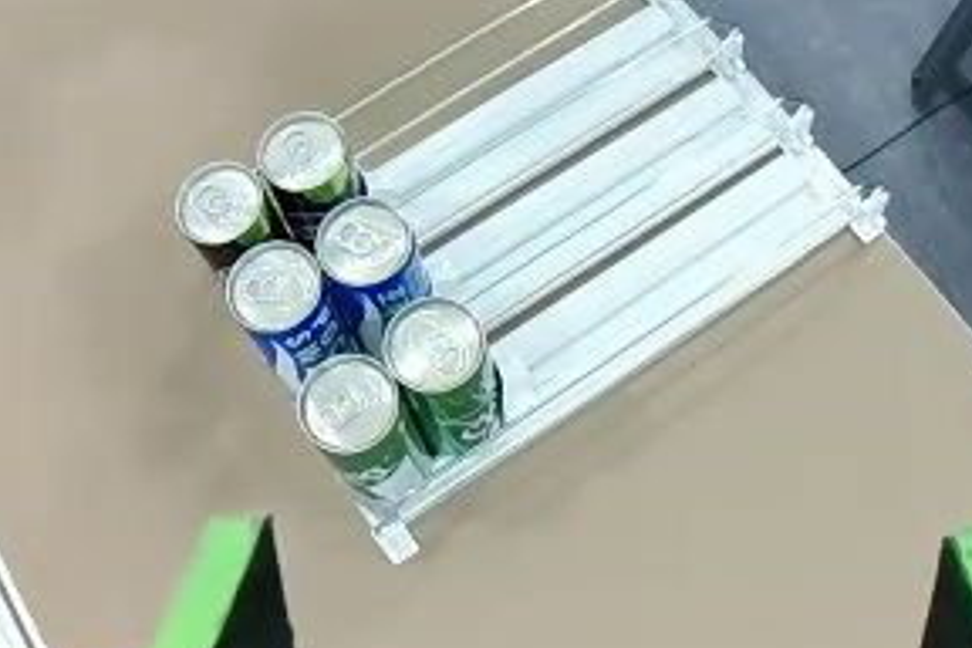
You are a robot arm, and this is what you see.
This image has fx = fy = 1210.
<question>Sweeping across the image from its right edge, which of the blue can at (275,285) or the green can at (433,339) would the gripper draw level with first?
(A) the green can (B) the blue can</question>
<answer>A</answer>
<question>Which object has less sideways clearance from the picture's right border, the green can at (433,339) or the blue can at (275,285)?
(A) the green can (B) the blue can</question>
<answer>A</answer>
